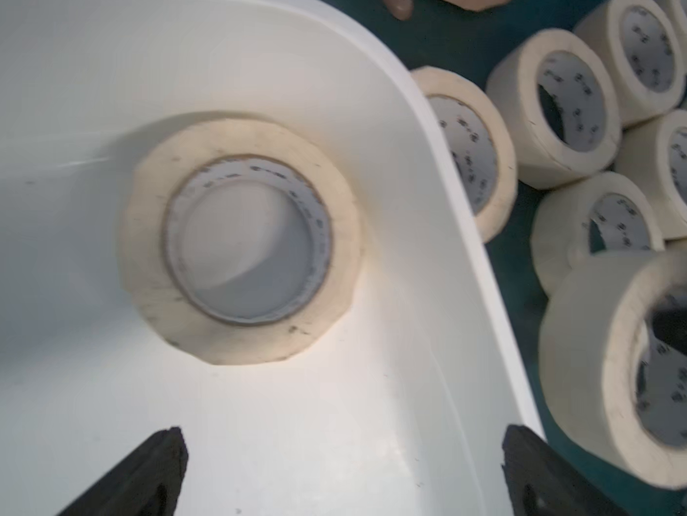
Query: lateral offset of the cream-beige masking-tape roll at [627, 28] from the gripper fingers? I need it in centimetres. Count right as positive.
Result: 26.7
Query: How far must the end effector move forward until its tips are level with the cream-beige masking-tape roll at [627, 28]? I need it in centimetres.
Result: 29.9
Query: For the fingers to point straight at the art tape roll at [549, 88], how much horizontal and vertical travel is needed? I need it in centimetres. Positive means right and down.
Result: [18.2, -6.4]
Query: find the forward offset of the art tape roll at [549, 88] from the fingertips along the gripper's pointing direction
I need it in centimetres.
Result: 25.7
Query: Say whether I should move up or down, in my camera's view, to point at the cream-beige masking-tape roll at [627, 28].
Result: up
